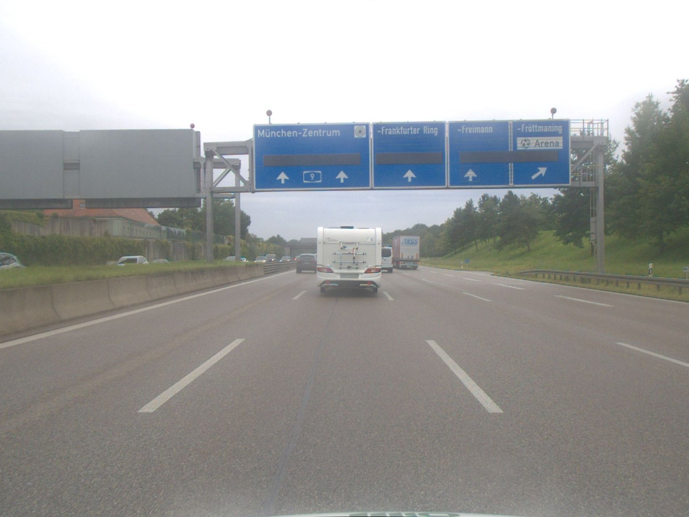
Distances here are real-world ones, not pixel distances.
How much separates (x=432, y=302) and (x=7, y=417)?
17.7 meters

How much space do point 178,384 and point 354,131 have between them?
33853 mm

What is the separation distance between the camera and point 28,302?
14.1 meters

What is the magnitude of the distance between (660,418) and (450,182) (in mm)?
34678

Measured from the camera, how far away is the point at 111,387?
8.15 m

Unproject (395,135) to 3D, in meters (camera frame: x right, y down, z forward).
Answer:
(3.02, -6.89, 40.81)

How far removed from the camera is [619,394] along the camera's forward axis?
783 cm

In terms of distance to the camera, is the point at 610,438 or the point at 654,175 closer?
the point at 610,438

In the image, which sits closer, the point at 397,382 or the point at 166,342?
the point at 397,382

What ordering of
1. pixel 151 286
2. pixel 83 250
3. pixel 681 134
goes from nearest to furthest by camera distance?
pixel 151 286
pixel 681 134
pixel 83 250

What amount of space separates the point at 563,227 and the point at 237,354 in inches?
2650

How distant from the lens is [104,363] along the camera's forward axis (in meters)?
10.0

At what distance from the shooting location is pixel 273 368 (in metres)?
9.46

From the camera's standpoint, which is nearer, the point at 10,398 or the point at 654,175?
the point at 10,398

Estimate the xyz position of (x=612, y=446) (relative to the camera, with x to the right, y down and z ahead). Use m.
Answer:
(2.16, 1.45, 5.55)

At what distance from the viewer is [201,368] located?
956 centimetres

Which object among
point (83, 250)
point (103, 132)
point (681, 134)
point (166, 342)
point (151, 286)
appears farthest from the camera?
point (83, 250)

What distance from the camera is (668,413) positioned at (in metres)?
6.90

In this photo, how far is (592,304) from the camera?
898 inches

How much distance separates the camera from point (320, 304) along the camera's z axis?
865 inches

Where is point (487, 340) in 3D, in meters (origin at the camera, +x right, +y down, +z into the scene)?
(2.64, 1.45, 12.78)

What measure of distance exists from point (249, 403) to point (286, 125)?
3512 cm

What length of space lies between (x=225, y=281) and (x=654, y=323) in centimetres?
2311
